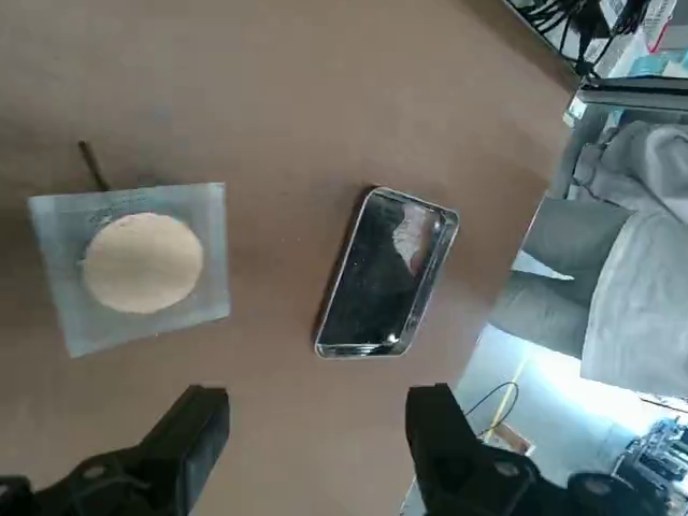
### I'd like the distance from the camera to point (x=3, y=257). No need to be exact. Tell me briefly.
Along the camera's viewing axis, point (x=3, y=257) is 367 millimetres out.

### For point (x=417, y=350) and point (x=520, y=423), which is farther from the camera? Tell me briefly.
From the camera's viewpoint, the farther of point (x=417, y=350) and point (x=520, y=423) is point (x=520, y=423).

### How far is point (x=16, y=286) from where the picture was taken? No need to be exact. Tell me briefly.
In this image, the depth of point (x=16, y=286) is roughly 380 millimetres.

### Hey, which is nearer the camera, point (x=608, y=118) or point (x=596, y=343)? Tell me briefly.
Weighing point (x=608, y=118) against point (x=596, y=343) for camera distance, the nearer is point (x=596, y=343).

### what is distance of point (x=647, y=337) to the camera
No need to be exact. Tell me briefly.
The camera is separated from point (x=647, y=337) by 886 millimetres.

